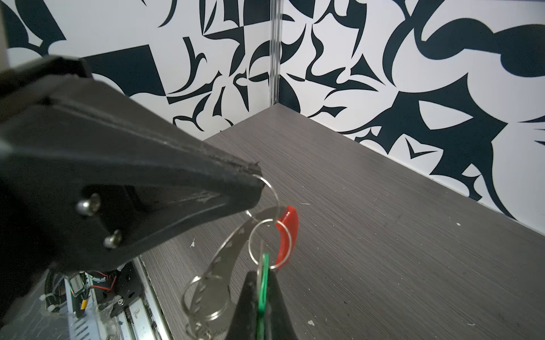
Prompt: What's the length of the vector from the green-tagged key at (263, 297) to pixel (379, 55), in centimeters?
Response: about 68.9 centimeters

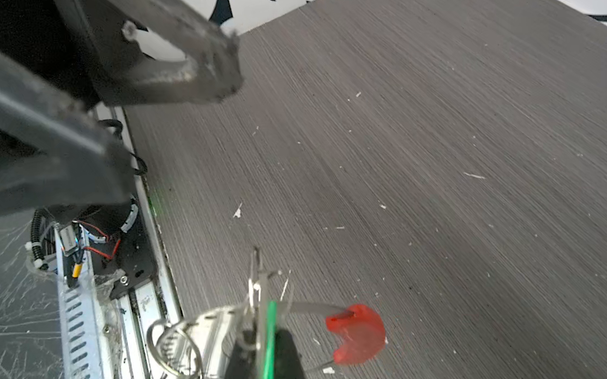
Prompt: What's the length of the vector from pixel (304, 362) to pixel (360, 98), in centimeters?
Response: about 33.9 centimeters

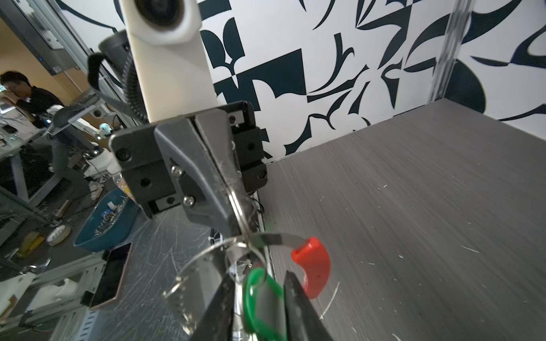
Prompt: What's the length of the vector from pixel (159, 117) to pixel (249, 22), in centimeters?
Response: about 50.8 centimeters

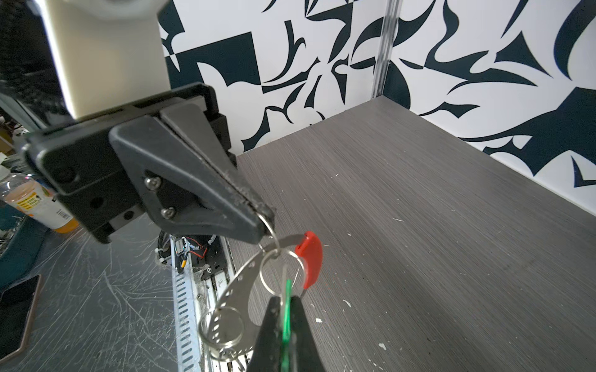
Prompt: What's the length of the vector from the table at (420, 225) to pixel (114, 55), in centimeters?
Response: about 54.1 centimeters

